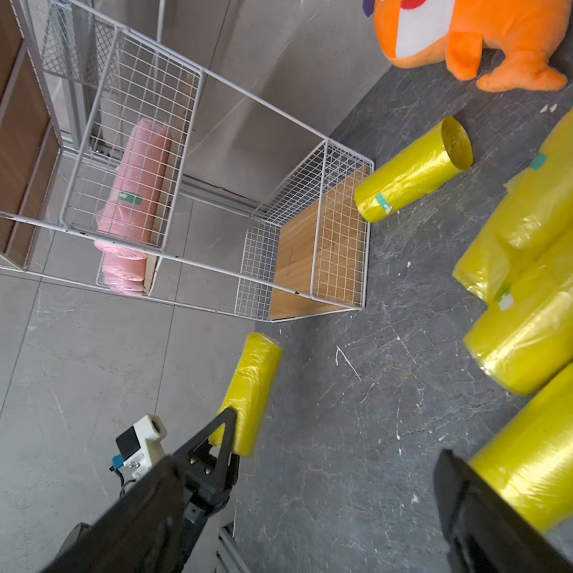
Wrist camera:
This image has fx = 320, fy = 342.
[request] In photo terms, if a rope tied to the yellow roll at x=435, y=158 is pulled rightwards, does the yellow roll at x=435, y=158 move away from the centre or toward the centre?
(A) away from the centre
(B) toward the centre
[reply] A
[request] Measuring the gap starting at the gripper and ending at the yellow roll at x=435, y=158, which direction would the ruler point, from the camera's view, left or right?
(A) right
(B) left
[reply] A
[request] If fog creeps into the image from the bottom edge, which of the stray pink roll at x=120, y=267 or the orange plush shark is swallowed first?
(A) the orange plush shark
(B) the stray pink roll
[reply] B
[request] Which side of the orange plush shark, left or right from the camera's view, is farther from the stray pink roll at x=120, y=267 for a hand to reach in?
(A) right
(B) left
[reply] A
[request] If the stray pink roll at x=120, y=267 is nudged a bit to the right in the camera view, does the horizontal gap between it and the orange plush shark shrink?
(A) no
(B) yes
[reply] B
